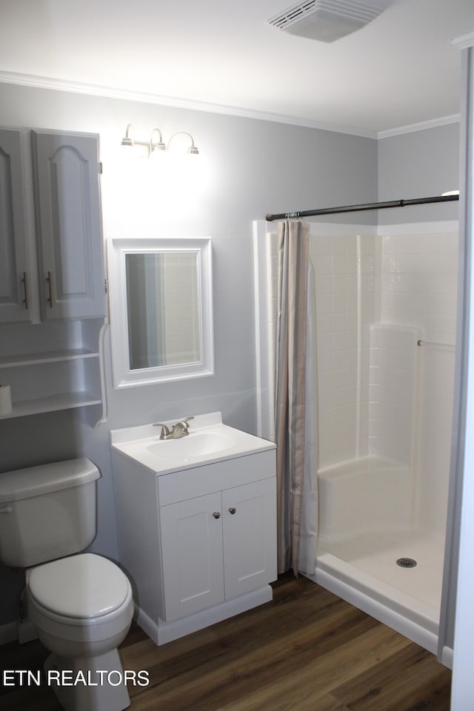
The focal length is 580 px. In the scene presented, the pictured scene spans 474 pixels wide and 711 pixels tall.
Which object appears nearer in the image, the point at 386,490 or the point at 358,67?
the point at 358,67

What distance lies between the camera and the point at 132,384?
287 cm

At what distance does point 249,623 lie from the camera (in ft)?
9.09

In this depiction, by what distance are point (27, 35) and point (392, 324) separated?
8.65 ft

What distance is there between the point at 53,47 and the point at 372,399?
2757 mm

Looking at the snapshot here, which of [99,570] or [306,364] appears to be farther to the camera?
[306,364]

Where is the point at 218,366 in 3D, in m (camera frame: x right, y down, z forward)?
(-0.10, 0.06, 3.17)

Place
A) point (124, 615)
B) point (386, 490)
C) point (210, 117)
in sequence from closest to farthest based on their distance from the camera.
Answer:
point (124, 615) < point (210, 117) < point (386, 490)

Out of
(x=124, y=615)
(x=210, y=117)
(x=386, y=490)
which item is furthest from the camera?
(x=386, y=490)

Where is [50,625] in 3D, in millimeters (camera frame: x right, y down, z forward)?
(-674, 977, 2109)

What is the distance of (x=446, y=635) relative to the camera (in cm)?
238

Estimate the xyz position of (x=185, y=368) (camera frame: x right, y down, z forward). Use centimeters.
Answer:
(-27, 7, 305)

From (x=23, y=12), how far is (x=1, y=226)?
735 millimetres

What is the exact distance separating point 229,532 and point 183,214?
1.59 meters

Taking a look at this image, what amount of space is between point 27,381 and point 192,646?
1.39 m

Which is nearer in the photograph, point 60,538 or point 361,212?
point 60,538

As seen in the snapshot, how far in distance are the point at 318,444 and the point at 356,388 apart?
487 millimetres

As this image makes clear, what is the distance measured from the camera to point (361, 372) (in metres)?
3.84

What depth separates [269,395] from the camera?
335 cm

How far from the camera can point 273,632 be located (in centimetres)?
269

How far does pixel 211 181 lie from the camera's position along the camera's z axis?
120 inches

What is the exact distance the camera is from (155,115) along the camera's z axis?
9.29ft

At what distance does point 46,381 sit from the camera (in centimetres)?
259
